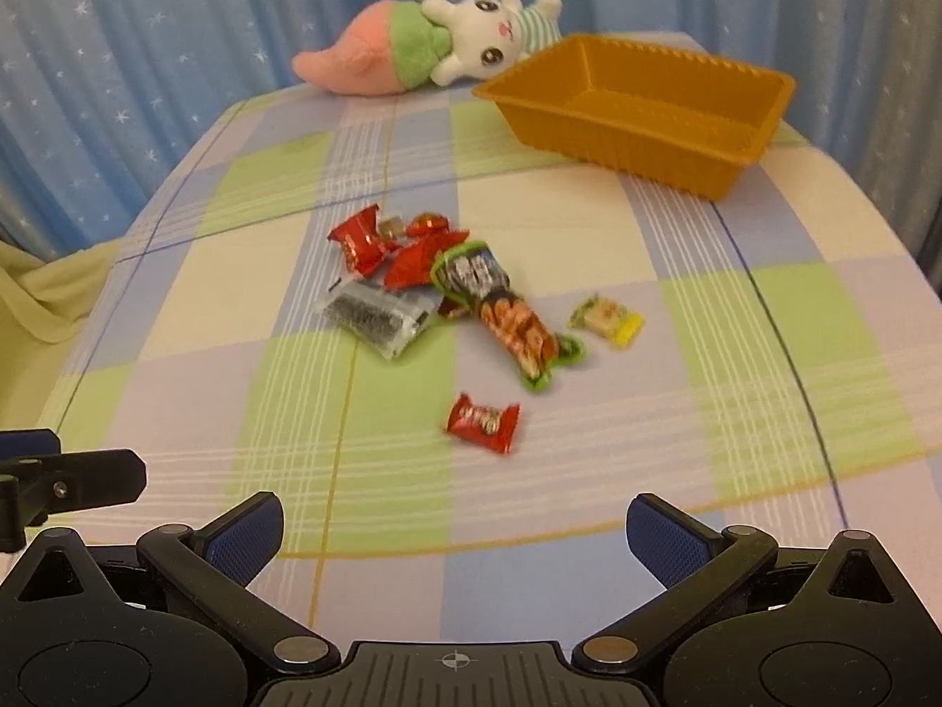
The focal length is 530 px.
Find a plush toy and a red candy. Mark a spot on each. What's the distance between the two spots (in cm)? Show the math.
Plush toy: at (493, 34), depth ≈ 57.0 cm
Red candy: at (485, 425), depth ≈ 29.2 cm
Gap in the image plane ≈ 45.7 cm
Depth gap = 57.0 − 29.2 = 27.8 cm
Total distance = √(gap in the image plane² + depth gap²) = √(45.7² + 27.8²) = 53.5 cm
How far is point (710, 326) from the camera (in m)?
0.320
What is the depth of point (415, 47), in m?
0.574
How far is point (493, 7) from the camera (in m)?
0.561
